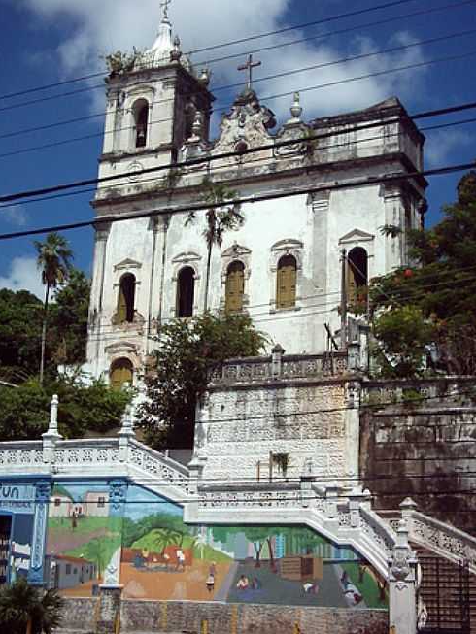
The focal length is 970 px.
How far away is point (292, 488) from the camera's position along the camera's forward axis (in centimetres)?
2357

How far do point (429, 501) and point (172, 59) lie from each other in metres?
25.3

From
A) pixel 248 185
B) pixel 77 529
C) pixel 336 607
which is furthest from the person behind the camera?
pixel 248 185

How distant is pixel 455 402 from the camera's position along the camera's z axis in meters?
26.2

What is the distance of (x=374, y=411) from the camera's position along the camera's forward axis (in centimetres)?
2710

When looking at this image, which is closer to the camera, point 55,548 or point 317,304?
point 55,548

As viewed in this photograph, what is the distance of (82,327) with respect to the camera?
4524 cm

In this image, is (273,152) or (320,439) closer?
(320,439)

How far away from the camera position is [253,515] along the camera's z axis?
23761 mm

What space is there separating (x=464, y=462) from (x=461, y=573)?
5.18 meters

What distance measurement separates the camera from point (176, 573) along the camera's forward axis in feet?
79.7

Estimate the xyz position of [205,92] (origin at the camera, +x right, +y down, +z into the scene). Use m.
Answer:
(-1.49, -10.28, 44.43)

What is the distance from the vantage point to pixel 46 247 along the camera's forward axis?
40.9 m

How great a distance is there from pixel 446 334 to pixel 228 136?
16.4m

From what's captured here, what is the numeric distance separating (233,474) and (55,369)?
1534 cm

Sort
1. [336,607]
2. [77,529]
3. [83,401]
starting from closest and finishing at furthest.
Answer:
1. [336,607]
2. [77,529]
3. [83,401]

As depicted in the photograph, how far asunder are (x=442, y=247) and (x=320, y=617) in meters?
14.2

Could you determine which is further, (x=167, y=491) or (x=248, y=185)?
(x=248, y=185)

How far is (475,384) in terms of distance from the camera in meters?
26.3

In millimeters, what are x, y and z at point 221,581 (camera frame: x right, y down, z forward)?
(-387, 6389, 23548)

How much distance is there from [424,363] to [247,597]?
9590 mm

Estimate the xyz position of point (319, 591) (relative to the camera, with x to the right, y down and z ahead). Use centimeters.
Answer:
(184, 625, 2212)

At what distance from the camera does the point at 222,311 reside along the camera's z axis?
38.0 meters
